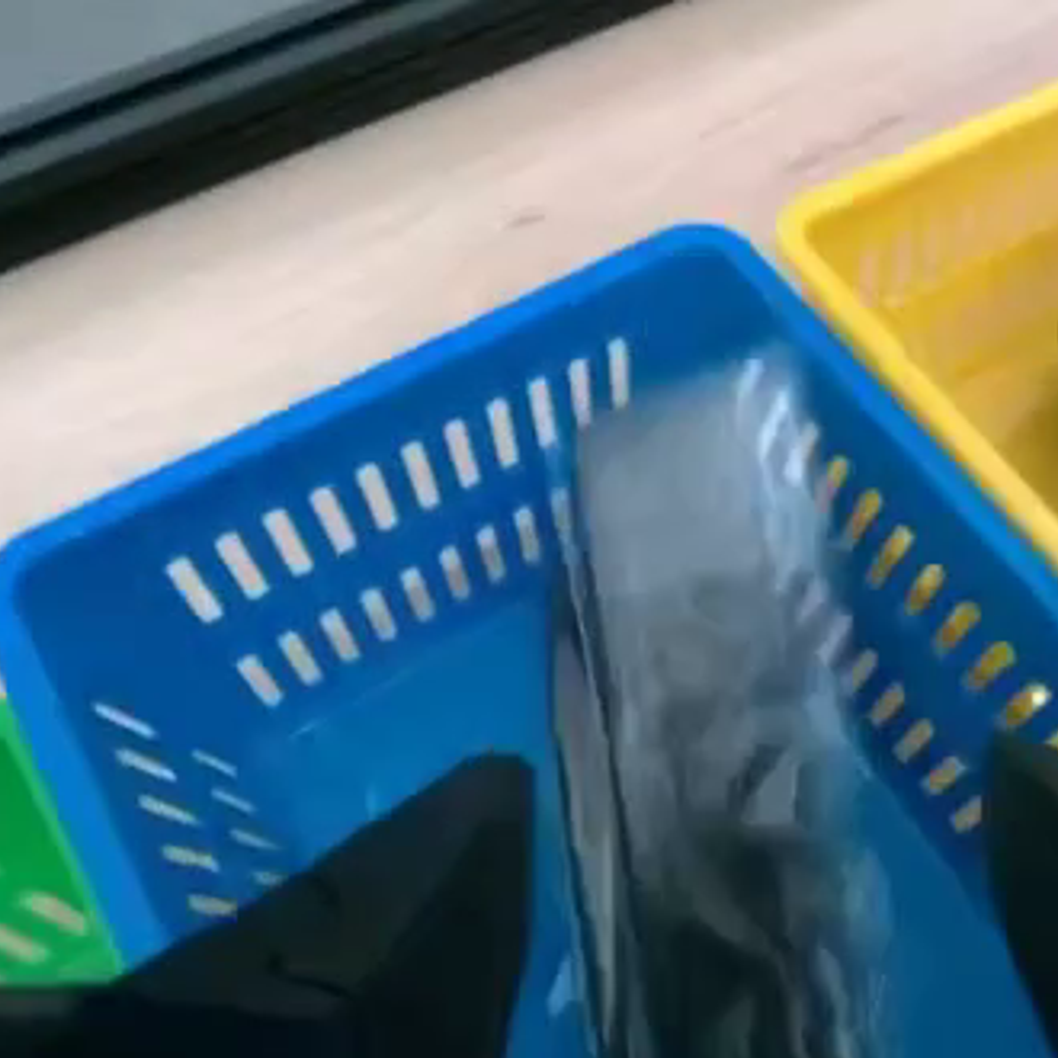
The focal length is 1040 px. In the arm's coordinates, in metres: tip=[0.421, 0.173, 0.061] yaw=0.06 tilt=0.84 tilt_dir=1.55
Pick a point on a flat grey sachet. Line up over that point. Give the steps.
Flat grey sachet: pixel (697, 671)
Spot straight below the gripper: (721, 828)
Gap right in the image ≈ -0.003 m
Gap up in the image ≈ 0.019 m
Image right, in the arm's axes = (cos(yaw), sin(yaw)) = (cos(0.06), sin(0.06)) = (0.998, 0.060)
Image up, in the arm's axes = (-sin(yaw), cos(yaw)) = (-0.060, 0.998)
Move = gap right · image right + gap up · image up = -0.003 · (0.998, 0.060) + 0.019 · (-0.060, 0.998) = (-0.004, 0.019) m
Goal = tip + move = (0.421, 0.173) + (-0.004, 0.019) = (0.417, 0.192) m
Distance to move = √((-0.004)² + 0.019²) = 0.019 m
Lined up to begin with (within 0.02 m)? 0.019 < 0.02, so yes
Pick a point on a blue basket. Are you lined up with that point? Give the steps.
Blue basket: pixel (264, 549)
Spot straight below the gripper: (721, 828)
Gap right in the image ≈ -0.063 m
Gap up in the image ≈ 0.038 m
Image right, in the arm's axes = (cos(yaw), sin(yaw)) = (cos(0.06), sin(0.06)) = (0.998, 0.060)
Image up, in the arm's axes = (-sin(yaw), cos(yaw)) = (-0.060, 0.998)
Move = gap right · image right + gap up · image up = -0.063 · (0.998, 0.060) + 0.038 · (-0.060, 0.998) = (-0.065, 0.034) m
Goal = tip + move = (0.421, 0.173) + (-0.065, 0.034) = (0.356, 0.207) m
Distance to move = √((-0.065)² + 0.034²) = 0.073 m
Lined up (within 0.02 m)? 0.073 ≥ 0.02, so no
